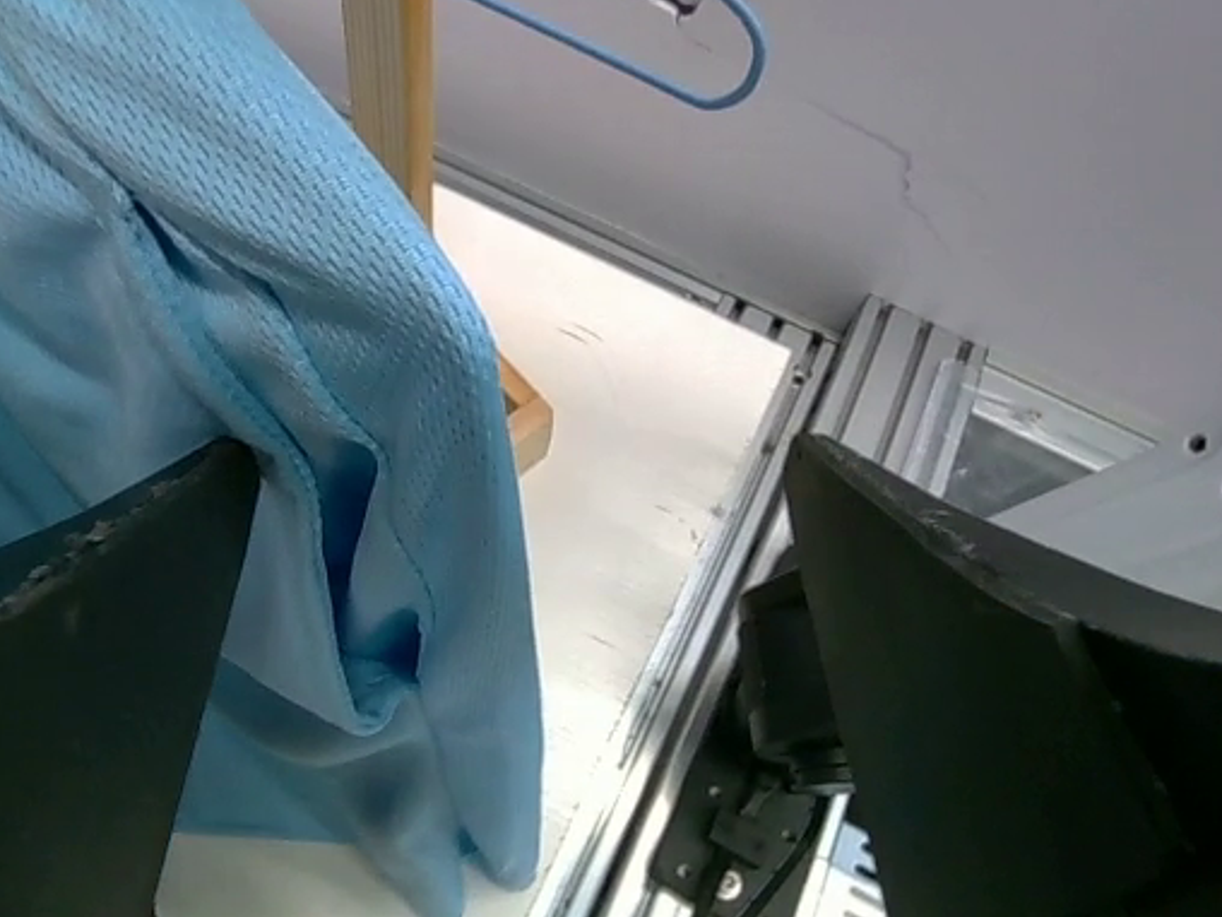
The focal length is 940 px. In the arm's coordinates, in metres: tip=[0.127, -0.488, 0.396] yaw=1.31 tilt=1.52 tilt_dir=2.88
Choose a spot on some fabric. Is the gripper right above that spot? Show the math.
Fabric: at (78, 241)
Going straight down, the gripper lands at: (448, 833)
Gap right in the picture ≈ -0.061 m
Gap up in the picture ≈ 0.011 m
Picture right, in the arm's axes = (cos(yaw), sin(yaw)) = (cos(1.31), sin(1.31)) = (0.258, 0.966)
Picture up, in the arm's axes = (-sin(yaw), cos(yaw)) = (-0.966, 0.258)
Move = gap right · picture right + gap up · picture up = -0.061 · (0.258, 0.966) + 0.011 · (-0.966, 0.258) = (-0.026, -0.056) m
New position = tip + move = (0.127, -0.488) + (-0.026, -0.056) = (0.101, -0.544) m
Length of the move = √((-0.026)² + (-0.056)²) = 0.062 m
Lined up (within 0.02 m)? 0.062 ≥ 0.02, so no
